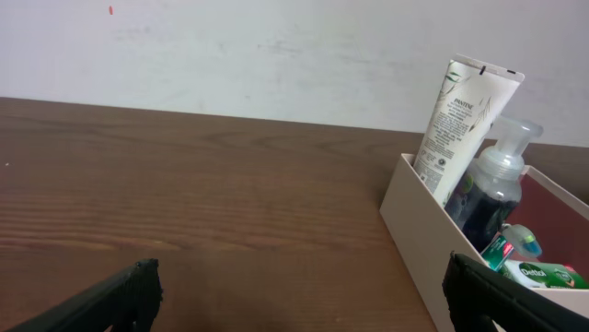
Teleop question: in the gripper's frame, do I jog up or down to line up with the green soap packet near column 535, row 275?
Down
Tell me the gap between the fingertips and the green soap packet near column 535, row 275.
Approx. 0.336 metres
